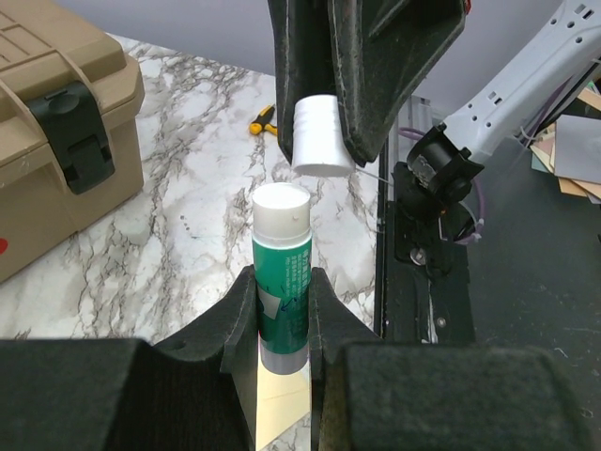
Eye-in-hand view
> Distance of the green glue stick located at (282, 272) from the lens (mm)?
It's roughly 114 mm from the lens.
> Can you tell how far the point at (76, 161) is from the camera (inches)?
The camera is 13.3 in from the point at (76, 161).
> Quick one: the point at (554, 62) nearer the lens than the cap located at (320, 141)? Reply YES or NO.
NO.
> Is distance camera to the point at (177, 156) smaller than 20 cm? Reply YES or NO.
NO.
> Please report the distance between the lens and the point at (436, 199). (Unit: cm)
The point at (436, 199) sits about 51.0 cm away.
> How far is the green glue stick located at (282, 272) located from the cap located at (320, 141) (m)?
About 0.041 m apart.
